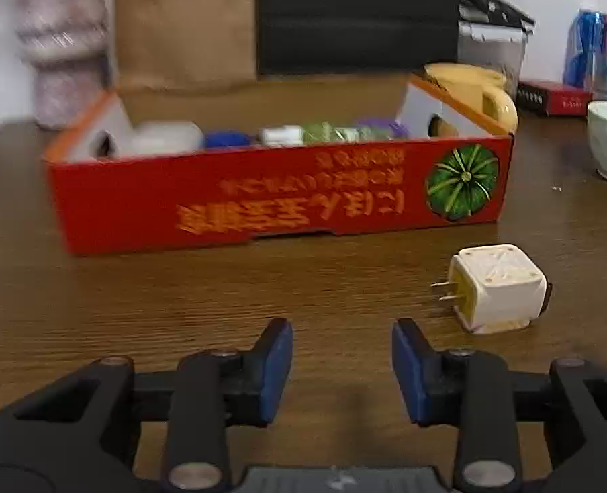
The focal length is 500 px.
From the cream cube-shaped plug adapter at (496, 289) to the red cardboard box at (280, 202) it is 15 centimetres.
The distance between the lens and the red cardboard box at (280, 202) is 33 centimetres.
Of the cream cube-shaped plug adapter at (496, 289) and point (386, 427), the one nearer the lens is point (386, 427).
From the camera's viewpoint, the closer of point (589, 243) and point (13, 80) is point (589, 243).
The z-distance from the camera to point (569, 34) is 69 centimetres.
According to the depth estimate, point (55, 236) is 36 centimetres from the camera.
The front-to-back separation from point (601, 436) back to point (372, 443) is 14 centimetres.
